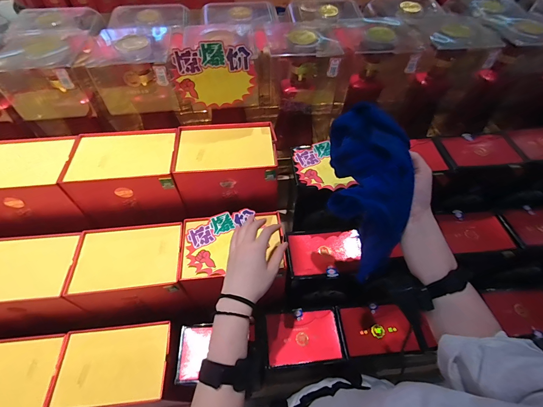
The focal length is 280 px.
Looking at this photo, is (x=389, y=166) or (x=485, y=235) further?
(x=485, y=235)

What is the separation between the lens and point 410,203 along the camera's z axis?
1.295ft

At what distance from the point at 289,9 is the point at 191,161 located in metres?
0.433

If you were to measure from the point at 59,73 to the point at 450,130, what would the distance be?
2.886ft

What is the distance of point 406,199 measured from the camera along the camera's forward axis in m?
0.392

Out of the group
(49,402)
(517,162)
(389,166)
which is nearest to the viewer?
(389,166)

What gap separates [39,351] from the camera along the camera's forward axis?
19.35 inches

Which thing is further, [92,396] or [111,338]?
[111,338]

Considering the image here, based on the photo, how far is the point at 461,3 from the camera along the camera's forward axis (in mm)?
650

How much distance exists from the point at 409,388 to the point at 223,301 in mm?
247

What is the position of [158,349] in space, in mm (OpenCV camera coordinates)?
(-201, 258, 501)

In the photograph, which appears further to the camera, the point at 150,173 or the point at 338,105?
the point at 338,105

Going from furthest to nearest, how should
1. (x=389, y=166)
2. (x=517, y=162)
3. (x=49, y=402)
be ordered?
(x=517, y=162)
(x=49, y=402)
(x=389, y=166)

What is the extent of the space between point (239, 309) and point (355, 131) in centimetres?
29.8

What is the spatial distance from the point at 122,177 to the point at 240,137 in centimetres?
22.0

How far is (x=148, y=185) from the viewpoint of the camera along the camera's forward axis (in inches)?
19.28

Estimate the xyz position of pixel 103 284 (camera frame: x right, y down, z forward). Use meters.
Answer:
(-0.283, 0.135, 0.474)

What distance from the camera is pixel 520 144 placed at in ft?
1.928

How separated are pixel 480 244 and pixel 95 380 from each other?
0.754 meters

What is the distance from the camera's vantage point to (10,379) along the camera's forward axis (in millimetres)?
468

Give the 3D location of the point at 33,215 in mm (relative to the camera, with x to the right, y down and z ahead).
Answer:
(-433, 21, 514)

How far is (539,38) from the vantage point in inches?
22.49

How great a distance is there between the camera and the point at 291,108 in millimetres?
674
